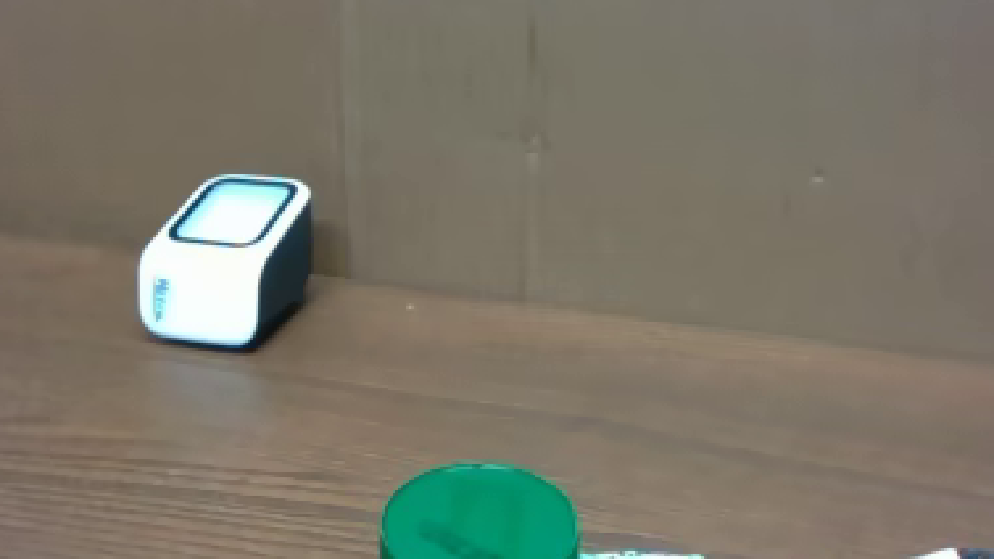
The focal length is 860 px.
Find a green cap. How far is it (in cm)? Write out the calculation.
Position in the image: (481, 520)
Edge pixels: (380, 555), (576, 555)
Span in pixels = 576 - 380 = 196 px
Real span: about 6.0 cm
Depth = focal length * real span / span in pixels = 860 * 6.0 / 196 = 26.3 cm
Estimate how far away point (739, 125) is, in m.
0.555
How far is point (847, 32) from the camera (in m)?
0.513
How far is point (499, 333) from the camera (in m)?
0.606
